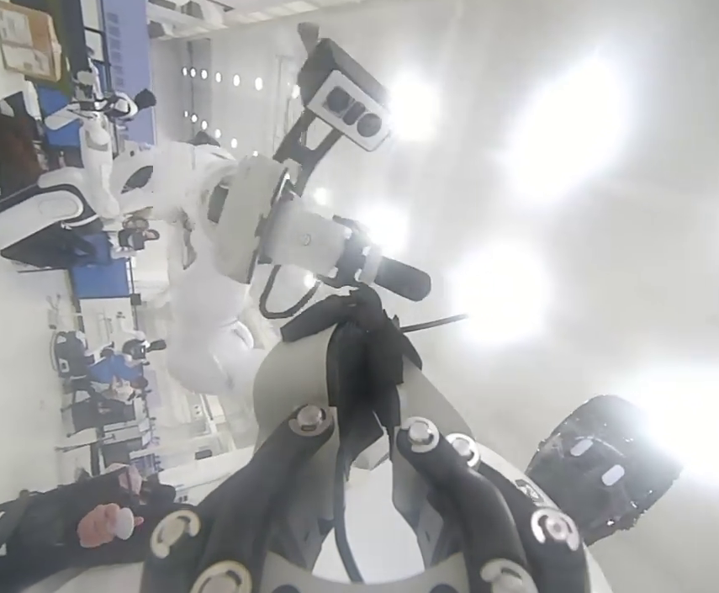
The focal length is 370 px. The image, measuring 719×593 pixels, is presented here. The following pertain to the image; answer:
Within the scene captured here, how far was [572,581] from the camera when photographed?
60mm

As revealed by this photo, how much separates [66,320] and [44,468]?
1.779m

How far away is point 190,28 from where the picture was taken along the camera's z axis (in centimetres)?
725.8

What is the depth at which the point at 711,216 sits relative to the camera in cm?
304.6

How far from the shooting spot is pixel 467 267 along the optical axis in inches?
185.37

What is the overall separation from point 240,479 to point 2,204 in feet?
8.894

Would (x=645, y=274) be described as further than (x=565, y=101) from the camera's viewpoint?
No

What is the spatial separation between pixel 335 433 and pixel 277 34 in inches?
320.93

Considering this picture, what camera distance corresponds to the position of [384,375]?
112mm

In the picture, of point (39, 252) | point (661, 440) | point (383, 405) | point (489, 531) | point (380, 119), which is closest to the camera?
point (489, 531)

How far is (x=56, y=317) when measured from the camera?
4.492 meters

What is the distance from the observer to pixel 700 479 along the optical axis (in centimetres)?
297.5

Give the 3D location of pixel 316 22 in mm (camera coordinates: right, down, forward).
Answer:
(-648, -4324, 6642)

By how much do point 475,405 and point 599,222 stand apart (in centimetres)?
246.1

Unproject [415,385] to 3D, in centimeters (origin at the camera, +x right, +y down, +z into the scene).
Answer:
(1.7, 2.7, 10.7)

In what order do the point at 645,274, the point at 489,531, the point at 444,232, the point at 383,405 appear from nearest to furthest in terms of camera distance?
the point at 489,531 < the point at 383,405 < the point at 645,274 < the point at 444,232

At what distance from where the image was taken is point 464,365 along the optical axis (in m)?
4.728

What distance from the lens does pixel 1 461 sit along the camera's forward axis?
2.752 m

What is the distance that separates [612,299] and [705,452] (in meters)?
1.518

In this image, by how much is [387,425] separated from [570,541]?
0.055m

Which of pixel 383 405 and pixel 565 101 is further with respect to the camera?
pixel 565 101

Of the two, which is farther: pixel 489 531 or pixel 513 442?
pixel 513 442

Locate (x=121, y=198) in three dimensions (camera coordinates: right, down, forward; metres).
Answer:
(-1.192, -0.468, 2.022)
